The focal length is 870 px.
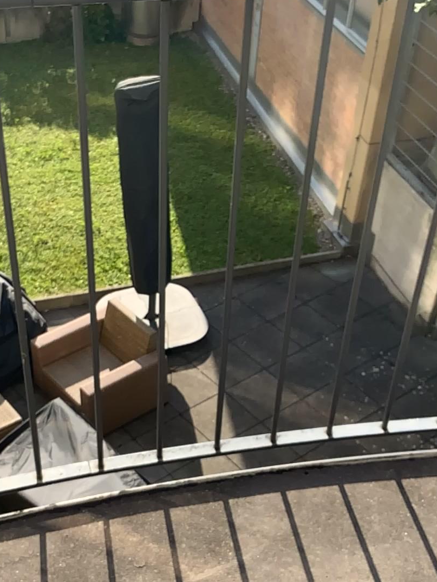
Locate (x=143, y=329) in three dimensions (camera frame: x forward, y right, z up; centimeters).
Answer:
(162, -14, -7)

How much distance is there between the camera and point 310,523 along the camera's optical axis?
5.77 feet

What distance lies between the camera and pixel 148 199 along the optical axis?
4.79 ft

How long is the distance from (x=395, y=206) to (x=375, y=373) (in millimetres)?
349

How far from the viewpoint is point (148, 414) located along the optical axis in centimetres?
177

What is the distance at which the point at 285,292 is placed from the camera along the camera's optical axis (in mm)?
1705

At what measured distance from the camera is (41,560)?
5.37ft

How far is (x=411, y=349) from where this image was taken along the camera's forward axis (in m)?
1.74

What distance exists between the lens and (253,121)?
1.42 meters

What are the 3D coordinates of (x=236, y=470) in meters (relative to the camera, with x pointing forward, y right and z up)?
(1.84, 0.04, -0.38)

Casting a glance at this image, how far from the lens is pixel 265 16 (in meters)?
1.36

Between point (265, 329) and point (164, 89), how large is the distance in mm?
517

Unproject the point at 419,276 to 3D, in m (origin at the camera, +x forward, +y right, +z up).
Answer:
(1.68, 0.38, 0.03)

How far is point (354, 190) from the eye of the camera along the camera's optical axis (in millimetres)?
1520

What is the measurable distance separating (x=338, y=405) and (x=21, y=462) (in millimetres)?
663
